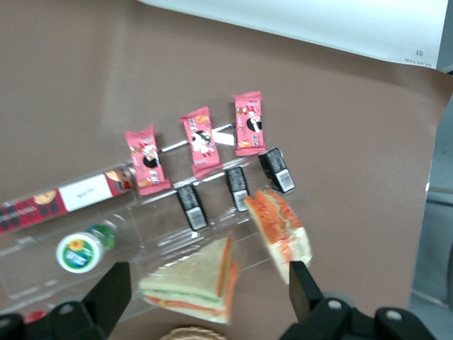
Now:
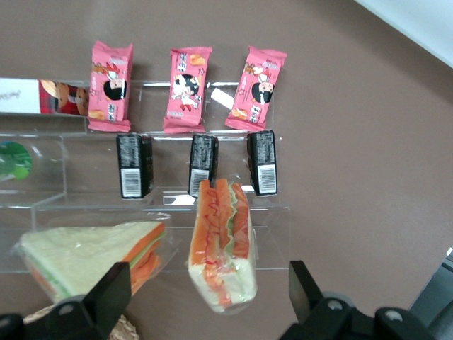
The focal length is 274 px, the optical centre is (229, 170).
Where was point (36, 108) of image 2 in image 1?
[108, 193]
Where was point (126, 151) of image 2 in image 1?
[186, 198]
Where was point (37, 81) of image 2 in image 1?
[103, 174]
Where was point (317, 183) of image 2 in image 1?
[315, 172]
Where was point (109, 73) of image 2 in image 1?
[143, 150]
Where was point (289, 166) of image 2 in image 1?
[291, 168]
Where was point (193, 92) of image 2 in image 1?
[207, 141]
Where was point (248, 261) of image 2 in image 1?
[303, 228]
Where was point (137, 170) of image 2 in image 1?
[198, 208]
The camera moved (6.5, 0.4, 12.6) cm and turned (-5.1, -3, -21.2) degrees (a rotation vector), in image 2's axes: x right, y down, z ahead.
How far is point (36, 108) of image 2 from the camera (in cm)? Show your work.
Same point in image 1: (108, 193)
Lens distortion: small
With the camera's turn undone = (108, 193) rotated by (5.1, 3, 21.2) degrees = (128, 127)
Shift in x = 128 - 36 = 92 px
Pixels from centre = 128 - 229 = -101 px
Depth = (focal length × move right - pixels from centre × move ahead) / shift = (274 × 6.5 - (-101) × 12.6) / 92 = (1781 - (-1272.6)) / 92 = 3053.6 / 92 = 33.2 cm
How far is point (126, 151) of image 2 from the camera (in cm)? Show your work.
Same point in image 1: (186, 198)
Lens distortion: small
With the camera's turn undone = (186, 198) rotated by (5.1, 3, 21.2) degrees = (198, 159)
Shift in x = 198 - 126 = 72 px
Pixels from centre = 198 - 229 = -31 px
Depth = (focal length × move right - pixels from centre × move ahead) / shift = (274 × 6.5 - (-31) × 12.6) / 72 = (1781 - (-390.6)) / 72 = 2171.6 / 72 = 30.2 cm
